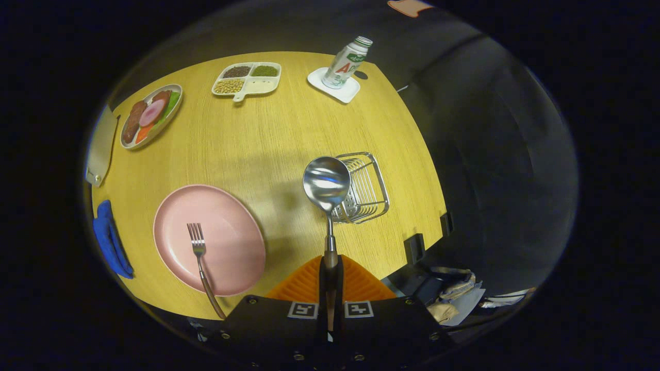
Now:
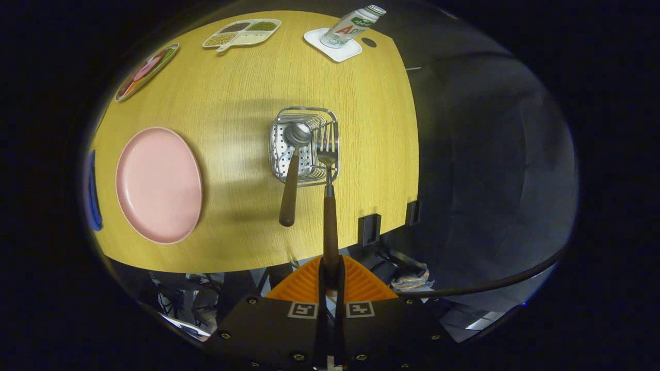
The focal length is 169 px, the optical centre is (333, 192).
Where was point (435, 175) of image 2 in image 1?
[454, 185]
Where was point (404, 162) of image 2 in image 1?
[427, 181]
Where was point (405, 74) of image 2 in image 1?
[398, 98]
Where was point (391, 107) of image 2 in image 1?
[401, 135]
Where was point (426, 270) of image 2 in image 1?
[471, 274]
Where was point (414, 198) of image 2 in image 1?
[444, 210]
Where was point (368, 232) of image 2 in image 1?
[415, 251]
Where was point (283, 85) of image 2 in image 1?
[310, 135]
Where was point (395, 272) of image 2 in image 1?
[441, 285]
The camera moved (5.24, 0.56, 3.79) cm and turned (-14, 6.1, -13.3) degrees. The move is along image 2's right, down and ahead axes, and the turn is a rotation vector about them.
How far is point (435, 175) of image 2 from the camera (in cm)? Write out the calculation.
Same point in image 1: (454, 185)
Lens distortion: too large to triangulate
Estimated depth ≈ 66.4 cm
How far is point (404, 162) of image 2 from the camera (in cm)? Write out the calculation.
Same point in image 1: (427, 181)
Lens distortion: too large to triangulate
Estimated depth ≈ 41.7 cm
